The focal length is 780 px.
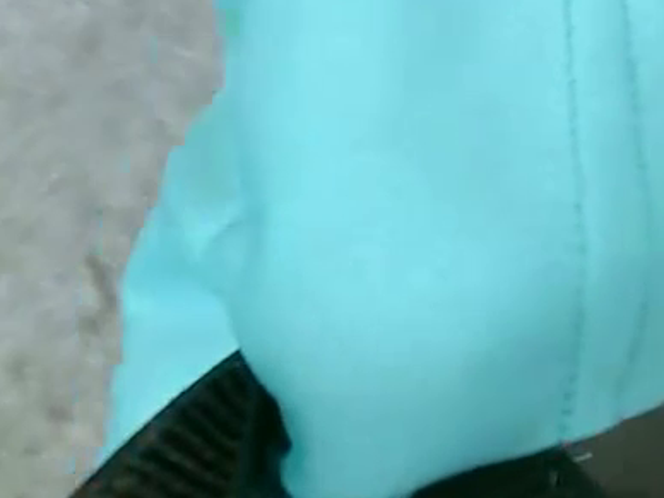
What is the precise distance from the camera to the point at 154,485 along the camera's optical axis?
0.312 feet

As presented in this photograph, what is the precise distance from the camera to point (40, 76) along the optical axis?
0.881 feet

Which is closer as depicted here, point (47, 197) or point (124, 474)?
point (124, 474)

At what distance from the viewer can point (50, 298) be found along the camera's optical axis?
0.276m

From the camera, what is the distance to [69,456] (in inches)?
11.04

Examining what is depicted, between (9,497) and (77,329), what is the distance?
6.6 centimetres

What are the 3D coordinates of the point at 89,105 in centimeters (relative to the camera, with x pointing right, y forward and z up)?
(-8.0, 26.7, 4.8)

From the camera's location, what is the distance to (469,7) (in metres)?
0.092

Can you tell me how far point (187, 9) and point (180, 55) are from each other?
0.015 meters

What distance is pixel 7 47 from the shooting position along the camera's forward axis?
0.269m

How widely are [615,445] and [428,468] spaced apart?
0.441ft

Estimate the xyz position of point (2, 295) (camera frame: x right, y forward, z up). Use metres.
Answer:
(-0.112, 0.278, -0.016)

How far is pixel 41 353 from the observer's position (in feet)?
0.912

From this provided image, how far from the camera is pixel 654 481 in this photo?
0.212m

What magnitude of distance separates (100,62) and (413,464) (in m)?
0.208

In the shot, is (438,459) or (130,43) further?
(130,43)
